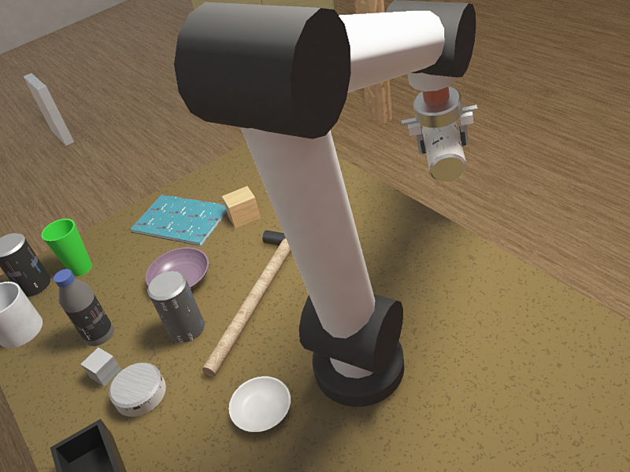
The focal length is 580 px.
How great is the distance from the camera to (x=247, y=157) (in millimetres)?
1447

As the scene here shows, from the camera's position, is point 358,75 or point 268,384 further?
point 268,384

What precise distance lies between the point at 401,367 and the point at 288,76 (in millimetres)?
563

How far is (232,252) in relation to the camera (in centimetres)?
119.4

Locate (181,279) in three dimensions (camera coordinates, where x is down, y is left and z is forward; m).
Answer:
(0.073, 0.223, 0.977)

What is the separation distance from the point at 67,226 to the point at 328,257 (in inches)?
28.78

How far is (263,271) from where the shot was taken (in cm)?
110.4

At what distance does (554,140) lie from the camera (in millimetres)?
2319

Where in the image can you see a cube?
(101, 366)

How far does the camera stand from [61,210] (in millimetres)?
2476

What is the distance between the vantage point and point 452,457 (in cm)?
80.8

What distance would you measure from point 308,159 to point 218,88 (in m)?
0.114

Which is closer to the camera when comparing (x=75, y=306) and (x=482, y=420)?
(x=482, y=420)

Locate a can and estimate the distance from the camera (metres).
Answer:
(137, 389), 0.931 metres

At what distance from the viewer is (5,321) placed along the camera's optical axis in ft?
3.432

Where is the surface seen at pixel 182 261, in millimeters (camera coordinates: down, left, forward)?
(52, 268, 1182)

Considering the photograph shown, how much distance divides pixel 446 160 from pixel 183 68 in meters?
0.629

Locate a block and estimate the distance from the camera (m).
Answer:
(241, 207), 1.223 m

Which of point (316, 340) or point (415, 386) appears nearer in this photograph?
point (316, 340)

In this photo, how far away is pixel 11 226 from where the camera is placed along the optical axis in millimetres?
2442
